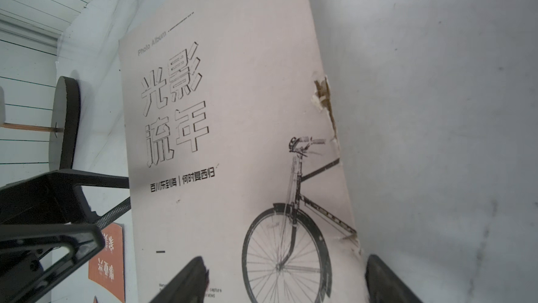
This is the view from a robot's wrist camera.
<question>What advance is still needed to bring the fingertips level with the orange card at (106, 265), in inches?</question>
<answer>5.9</answer>
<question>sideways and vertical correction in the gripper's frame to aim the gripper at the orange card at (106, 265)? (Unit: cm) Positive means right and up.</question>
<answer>(-28.5, -20.9)</answer>
